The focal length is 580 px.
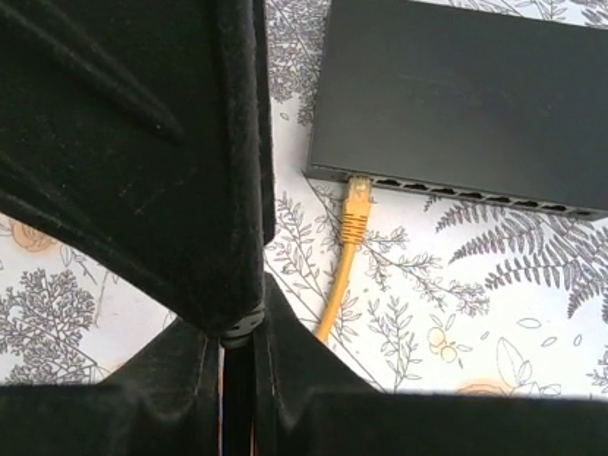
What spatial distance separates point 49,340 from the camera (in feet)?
0.94

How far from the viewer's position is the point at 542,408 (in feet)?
0.12

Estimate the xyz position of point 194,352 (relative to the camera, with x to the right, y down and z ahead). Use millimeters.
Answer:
(-18, 20, 91)

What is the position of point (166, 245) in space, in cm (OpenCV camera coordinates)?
(-2.1, 0.3, 8.7)

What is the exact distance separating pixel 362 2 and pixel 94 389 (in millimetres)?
307

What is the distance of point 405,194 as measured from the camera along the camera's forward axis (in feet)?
1.04

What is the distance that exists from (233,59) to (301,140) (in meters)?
0.25

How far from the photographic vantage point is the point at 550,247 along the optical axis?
12.64 inches

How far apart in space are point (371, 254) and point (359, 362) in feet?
0.18

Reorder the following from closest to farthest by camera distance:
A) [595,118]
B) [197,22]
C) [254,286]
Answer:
[197,22], [254,286], [595,118]

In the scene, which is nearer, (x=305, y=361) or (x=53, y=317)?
(x=305, y=361)

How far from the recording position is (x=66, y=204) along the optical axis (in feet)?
0.26

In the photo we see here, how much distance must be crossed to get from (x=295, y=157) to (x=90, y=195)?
23.9cm

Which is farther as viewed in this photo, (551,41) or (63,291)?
(551,41)

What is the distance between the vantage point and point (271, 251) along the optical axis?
0.30 metres

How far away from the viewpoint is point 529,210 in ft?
1.06

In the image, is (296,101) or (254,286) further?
(296,101)

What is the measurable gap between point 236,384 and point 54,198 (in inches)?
1.91

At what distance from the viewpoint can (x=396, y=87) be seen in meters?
0.30

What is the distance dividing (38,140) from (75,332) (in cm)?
23.6

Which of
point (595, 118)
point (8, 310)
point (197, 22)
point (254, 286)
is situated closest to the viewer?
point (197, 22)

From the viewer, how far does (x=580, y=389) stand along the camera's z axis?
310mm

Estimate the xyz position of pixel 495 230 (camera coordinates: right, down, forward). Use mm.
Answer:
(102, 1, 320)
